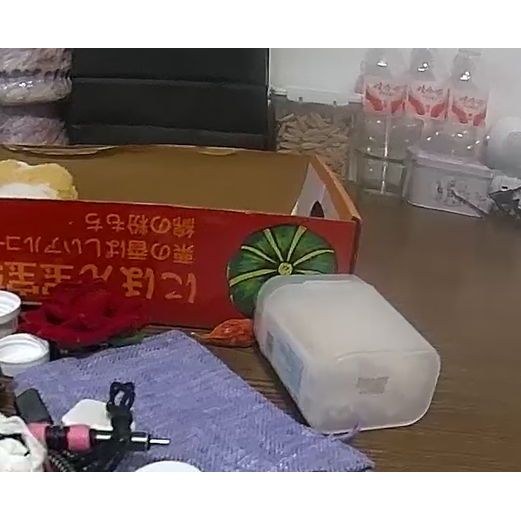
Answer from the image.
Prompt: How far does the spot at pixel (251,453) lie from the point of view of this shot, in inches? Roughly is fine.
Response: 9

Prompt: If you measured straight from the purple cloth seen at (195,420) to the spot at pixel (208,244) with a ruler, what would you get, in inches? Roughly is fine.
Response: 4

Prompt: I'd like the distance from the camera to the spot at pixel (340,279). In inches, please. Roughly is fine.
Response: 12

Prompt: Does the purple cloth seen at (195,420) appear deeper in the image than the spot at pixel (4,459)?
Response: Yes.

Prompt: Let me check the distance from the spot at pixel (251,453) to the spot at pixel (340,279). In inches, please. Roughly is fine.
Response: 5

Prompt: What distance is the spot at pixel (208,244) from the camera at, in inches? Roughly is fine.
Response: 12

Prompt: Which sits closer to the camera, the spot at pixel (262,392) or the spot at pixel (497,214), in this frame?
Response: spot at pixel (262,392)

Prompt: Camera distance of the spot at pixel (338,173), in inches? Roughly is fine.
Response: 30

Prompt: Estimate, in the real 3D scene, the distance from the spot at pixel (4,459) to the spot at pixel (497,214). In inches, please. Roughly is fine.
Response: 28

